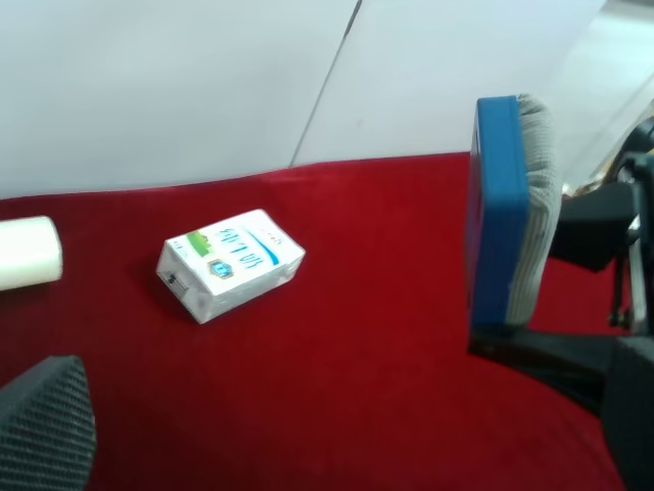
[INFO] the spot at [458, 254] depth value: 73 cm
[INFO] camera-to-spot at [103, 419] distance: 43 cm
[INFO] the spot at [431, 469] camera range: 50 cm
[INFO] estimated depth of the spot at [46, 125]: 50 cm
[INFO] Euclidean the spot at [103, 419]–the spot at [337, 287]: 26 cm
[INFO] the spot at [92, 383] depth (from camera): 44 cm
